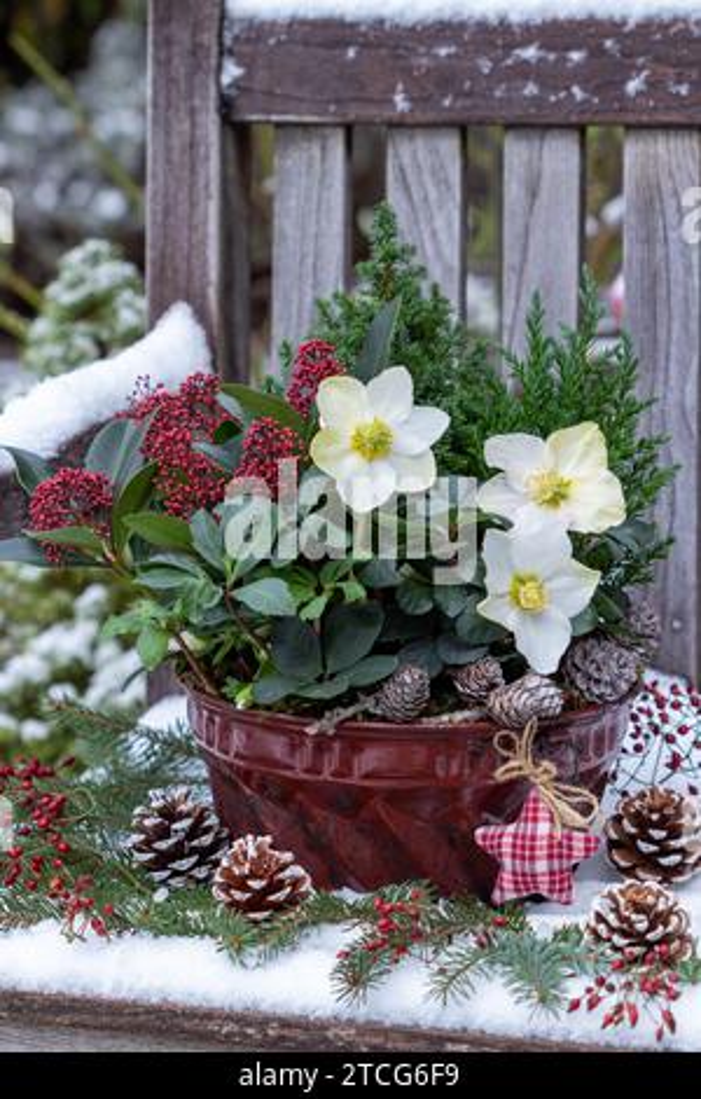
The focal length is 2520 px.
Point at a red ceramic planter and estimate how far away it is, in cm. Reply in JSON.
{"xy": [386, 791], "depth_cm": 158.8}
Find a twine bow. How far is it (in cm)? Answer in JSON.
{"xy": [543, 779], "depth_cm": 158.0}
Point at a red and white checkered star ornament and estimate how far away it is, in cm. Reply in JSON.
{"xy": [536, 854], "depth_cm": 158.2}
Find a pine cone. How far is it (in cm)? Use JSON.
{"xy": [176, 838], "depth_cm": 166.4}
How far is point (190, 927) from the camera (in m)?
1.584
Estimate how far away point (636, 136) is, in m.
2.062
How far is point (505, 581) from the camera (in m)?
1.562
